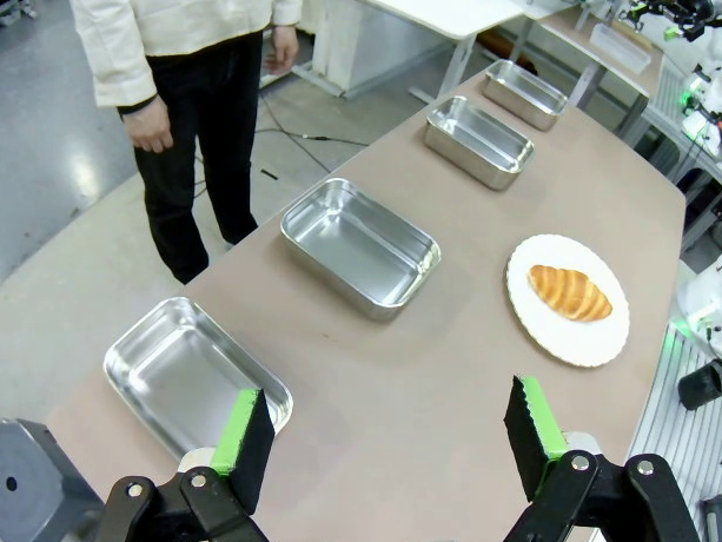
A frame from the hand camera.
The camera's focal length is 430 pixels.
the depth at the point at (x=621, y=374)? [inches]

It's about 21.4 inches away.

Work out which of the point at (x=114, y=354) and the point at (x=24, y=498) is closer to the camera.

It looks like the point at (x=114, y=354) is nearer.

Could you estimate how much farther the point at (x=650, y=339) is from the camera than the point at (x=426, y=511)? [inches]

It's 7.1 inches deeper.

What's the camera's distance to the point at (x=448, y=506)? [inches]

Depth: 16.3 inches.

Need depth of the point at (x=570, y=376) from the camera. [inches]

Close to 20.8 inches.

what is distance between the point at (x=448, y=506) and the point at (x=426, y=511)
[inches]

About 1.0 inches.

